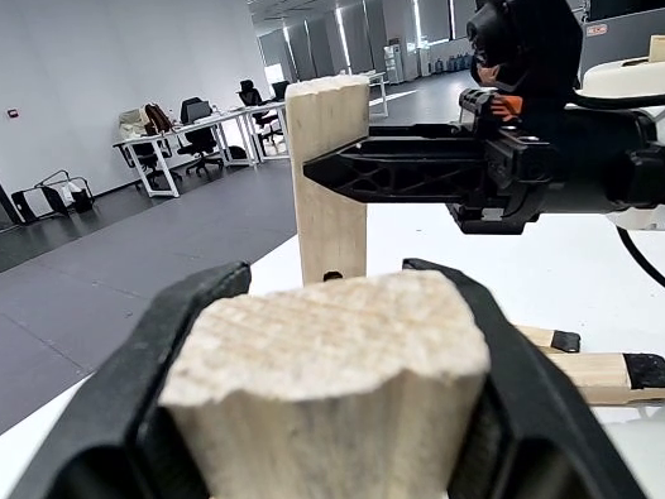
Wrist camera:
Looking at this photo, what's the depth of the short post near column 323, row 375 in m? If something is missing from the image, reply NOT_FOUND.
about 0.056 metres

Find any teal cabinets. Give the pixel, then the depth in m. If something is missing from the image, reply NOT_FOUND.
NOT_FOUND

Is the separation between the spot at pixel column 535, row 373 and the camera under 0.03 metres?
nope

